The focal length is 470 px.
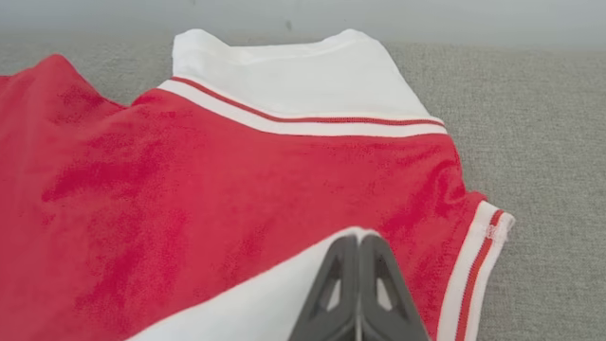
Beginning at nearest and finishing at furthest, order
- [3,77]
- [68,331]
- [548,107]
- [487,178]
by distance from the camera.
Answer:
[68,331] → [487,178] → [548,107] → [3,77]

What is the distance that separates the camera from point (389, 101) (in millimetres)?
260

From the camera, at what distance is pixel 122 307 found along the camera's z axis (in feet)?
0.630

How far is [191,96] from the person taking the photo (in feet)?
0.857

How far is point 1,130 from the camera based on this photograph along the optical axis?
0.259 meters

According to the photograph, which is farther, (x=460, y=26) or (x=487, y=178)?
(x=460, y=26)

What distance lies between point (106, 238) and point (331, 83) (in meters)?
0.145

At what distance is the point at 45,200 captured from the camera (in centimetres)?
21.5

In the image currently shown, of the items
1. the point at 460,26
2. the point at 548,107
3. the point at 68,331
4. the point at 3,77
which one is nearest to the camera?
the point at 68,331

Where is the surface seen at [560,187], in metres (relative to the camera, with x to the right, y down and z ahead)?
(0.128, 0.008, 0.217)

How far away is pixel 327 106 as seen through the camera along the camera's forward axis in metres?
0.260

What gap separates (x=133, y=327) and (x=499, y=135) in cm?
19.7

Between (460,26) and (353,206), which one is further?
(460,26)

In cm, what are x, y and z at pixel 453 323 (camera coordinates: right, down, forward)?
(5.8, 5.9, 17.1)

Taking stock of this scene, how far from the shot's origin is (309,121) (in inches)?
9.85

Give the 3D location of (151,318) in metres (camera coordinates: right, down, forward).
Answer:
(-0.058, 0.057, 0.187)

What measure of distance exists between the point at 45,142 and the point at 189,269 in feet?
0.299

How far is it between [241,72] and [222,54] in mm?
18

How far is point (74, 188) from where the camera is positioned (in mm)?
220

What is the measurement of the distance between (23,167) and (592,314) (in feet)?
0.833

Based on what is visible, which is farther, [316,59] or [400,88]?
[316,59]

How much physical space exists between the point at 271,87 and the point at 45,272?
0.477ft

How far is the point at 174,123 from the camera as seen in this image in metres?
0.248
